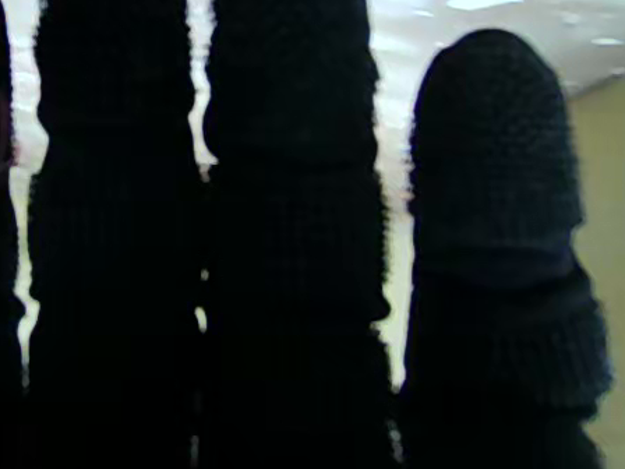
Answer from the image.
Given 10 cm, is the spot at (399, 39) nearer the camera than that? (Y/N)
N
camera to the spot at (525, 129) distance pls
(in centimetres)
About 10 cm from the camera.
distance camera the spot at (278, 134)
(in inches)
I'd say 4 in.
